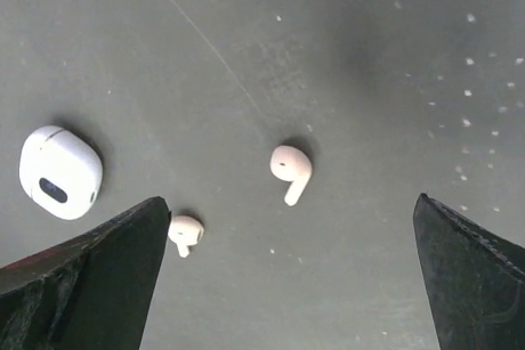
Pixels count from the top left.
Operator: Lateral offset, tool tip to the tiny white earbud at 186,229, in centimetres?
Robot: Estimate: 5.8 centimetres left.
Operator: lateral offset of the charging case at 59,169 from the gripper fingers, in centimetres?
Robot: Best guess: 12.5 centimetres left.
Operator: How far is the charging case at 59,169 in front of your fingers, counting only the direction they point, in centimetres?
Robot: Close to 6.3 centimetres.
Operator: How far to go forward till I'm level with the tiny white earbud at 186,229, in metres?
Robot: It's 0.039 metres.
